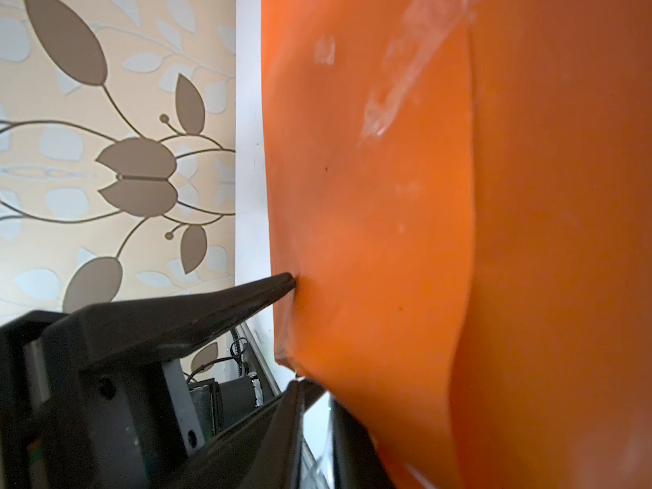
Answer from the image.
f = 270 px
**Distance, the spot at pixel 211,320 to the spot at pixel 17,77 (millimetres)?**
647 millimetres

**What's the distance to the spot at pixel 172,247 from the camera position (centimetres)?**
62 centimetres

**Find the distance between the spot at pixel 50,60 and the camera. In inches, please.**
18 inches

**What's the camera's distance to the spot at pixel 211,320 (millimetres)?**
115 millimetres

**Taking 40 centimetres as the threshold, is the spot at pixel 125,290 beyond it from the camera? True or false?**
true

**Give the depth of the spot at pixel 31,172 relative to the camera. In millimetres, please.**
474 millimetres

